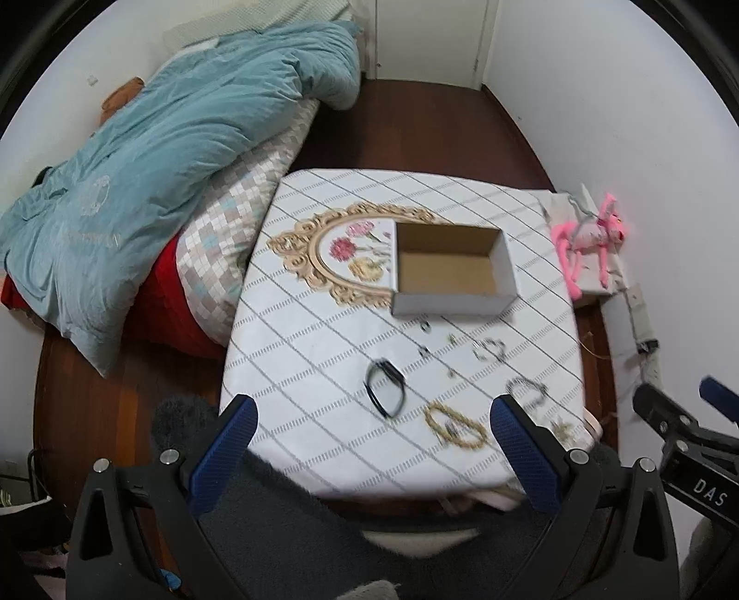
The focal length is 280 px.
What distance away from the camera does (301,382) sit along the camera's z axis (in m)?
0.38

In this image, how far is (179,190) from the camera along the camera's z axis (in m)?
0.38

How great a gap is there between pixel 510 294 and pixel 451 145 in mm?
1289

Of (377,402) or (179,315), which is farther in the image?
(179,315)

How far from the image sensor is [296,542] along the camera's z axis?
241mm

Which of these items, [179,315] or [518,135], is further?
[518,135]

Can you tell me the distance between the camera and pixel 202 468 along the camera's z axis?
0.06m

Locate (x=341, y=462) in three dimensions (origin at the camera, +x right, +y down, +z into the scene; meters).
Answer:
(-0.040, 0.196, 0.335)

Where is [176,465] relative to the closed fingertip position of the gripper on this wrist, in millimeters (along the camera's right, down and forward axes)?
(-56, 9, -72)

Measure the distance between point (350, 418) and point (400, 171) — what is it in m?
1.16

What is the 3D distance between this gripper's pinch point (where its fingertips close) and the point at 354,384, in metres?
0.26

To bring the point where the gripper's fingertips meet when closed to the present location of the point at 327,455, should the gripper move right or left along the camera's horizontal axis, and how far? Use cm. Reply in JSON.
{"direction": "left", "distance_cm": 5.9}

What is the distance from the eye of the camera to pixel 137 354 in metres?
0.81

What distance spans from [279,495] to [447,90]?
2.49 metres

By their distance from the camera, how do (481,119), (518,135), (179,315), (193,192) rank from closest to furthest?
1. (193,192)
2. (179,315)
3. (518,135)
4. (481,119)

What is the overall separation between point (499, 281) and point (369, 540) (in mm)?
436

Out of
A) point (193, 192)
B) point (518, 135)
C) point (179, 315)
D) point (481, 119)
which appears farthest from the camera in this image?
point (481, 119)

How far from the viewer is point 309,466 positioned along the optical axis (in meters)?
0.33

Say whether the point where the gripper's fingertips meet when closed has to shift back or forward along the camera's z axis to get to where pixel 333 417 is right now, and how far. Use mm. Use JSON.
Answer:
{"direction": "forward", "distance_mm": 229}

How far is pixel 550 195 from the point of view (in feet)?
2.76

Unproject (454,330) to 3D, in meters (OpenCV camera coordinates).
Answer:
(0.122, 0.025, 0.410)

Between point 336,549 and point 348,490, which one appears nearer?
point 336,549

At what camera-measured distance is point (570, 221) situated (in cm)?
83.1

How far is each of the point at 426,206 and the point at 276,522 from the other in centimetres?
56.4

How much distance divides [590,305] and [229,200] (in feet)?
4.01

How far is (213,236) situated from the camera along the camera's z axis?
44.4 centimetres

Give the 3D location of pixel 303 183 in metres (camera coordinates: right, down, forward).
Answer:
(-0.144, -0.270, 0.535)
